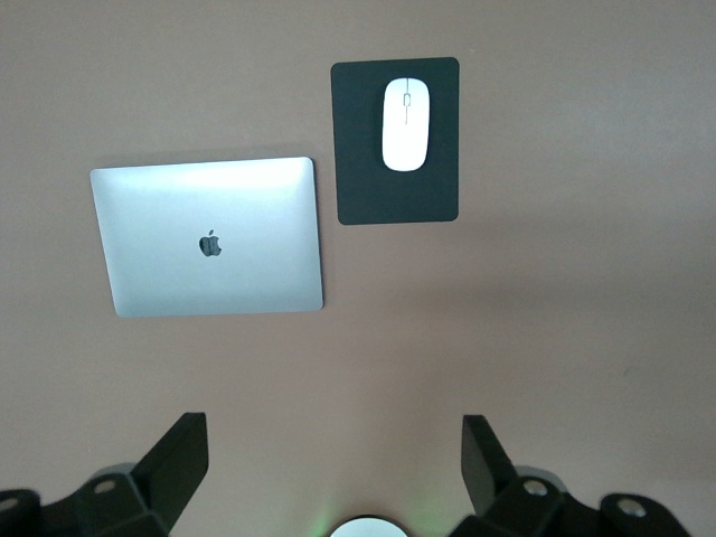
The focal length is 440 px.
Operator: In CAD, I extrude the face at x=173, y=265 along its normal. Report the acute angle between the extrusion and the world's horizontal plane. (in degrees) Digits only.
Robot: 89
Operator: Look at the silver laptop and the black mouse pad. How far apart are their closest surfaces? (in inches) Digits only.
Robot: 1.1
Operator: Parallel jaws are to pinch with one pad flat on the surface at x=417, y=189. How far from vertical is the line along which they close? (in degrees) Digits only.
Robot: 1
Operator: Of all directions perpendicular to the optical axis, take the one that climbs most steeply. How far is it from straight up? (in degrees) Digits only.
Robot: 78
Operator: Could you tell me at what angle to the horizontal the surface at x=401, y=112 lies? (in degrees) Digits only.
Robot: 7
